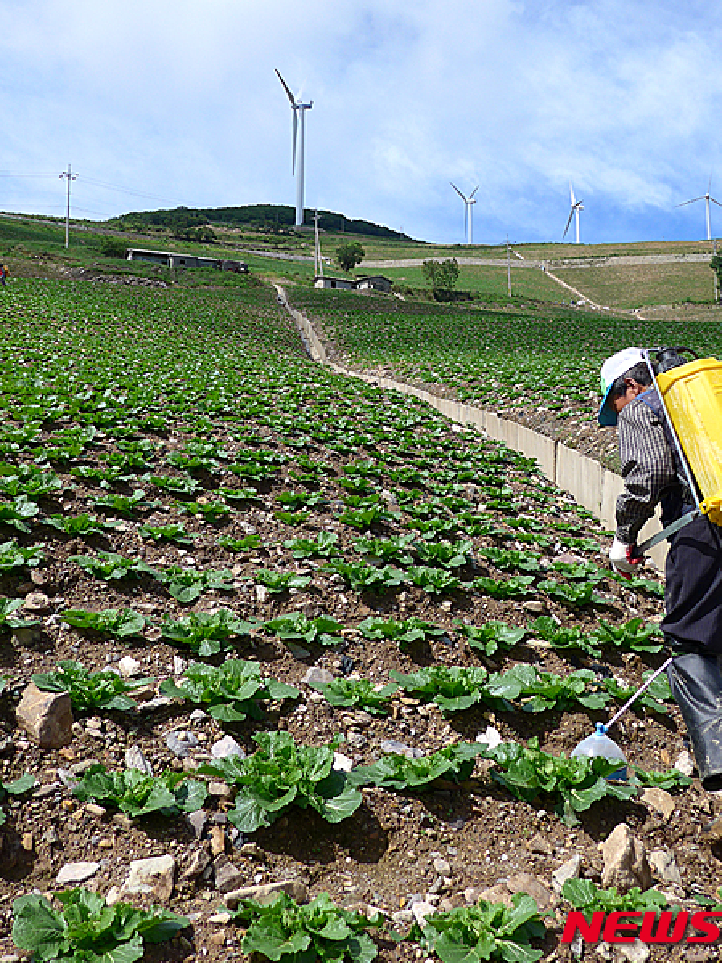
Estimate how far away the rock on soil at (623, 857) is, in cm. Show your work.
Edge pixels: (623, 823), (623, 891)
Actual size: about 36.1 cm
Apparent size = 891 - 823 = 68 px
Focal length: about 730 px
Distance = focal length * actual size / apparent size = 730 * 36.1 / 68 = 387.5 cm
